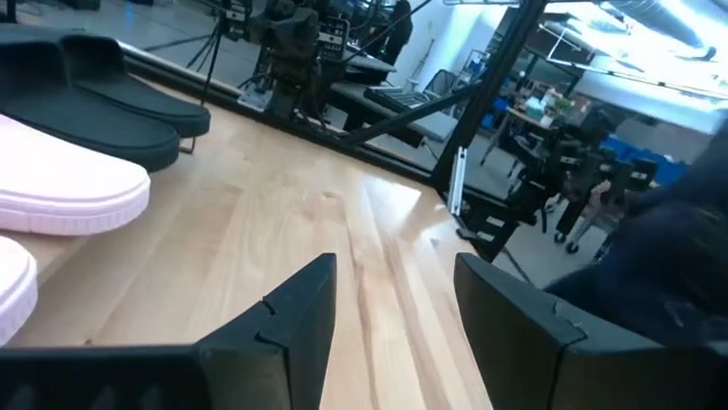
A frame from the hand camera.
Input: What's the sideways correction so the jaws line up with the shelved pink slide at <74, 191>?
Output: Roughly 182mm left.
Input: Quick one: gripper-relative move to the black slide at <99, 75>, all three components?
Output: Head 293mm left, 56mm up and 310mm forward.
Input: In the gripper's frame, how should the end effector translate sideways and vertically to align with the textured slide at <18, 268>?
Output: You'd move 159mm left and 22mm down.
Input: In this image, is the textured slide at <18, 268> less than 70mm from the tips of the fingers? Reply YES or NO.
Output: NO
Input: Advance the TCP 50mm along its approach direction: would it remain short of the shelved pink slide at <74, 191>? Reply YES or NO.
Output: YES
